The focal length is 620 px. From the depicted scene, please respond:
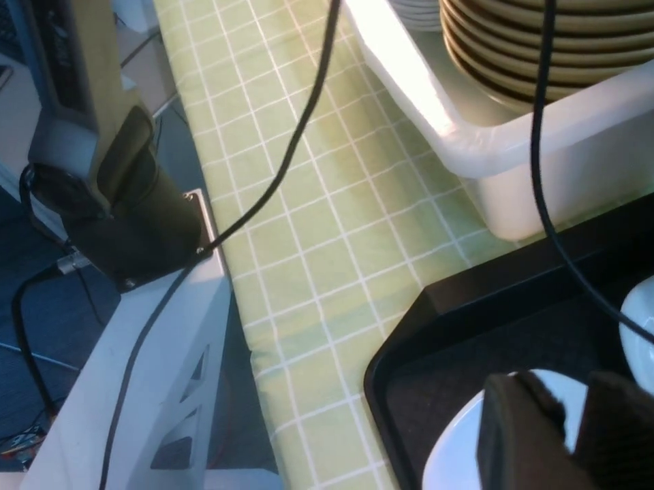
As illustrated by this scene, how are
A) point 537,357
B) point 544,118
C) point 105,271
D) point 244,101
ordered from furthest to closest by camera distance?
point 244,101 > point 105,271 > point 537,357 > point 544,118

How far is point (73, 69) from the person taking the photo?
374 mm

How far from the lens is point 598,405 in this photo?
103 millimetres

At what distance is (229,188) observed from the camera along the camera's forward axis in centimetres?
58.6

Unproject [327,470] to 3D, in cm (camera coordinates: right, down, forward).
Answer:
(0.0, 15.2, 41.5)

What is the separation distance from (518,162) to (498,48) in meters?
0.105

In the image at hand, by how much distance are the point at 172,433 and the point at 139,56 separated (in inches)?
25.36

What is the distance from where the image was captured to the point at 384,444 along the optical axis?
0.407 meters

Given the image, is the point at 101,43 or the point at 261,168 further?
the point at 261,168

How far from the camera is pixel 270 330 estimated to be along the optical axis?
0.488 m

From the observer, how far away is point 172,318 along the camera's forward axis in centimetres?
55.8

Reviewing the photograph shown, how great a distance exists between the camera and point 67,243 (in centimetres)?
50.2

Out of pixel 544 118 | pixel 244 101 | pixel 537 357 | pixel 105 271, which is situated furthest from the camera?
pixel 244 101

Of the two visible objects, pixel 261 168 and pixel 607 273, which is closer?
pixel 607 273

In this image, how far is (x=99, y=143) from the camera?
42.5cm

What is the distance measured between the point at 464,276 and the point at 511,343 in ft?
0.182

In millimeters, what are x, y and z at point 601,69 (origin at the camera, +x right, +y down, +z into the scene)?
(166, -107, 379)

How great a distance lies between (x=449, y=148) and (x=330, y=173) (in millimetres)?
219

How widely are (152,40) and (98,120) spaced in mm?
651

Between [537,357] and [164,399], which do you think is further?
[164,399]

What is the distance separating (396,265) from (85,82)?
25.6cm

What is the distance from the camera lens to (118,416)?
0.557 metres

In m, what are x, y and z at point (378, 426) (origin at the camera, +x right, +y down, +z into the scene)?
(0.035, 0.122, 0.414)
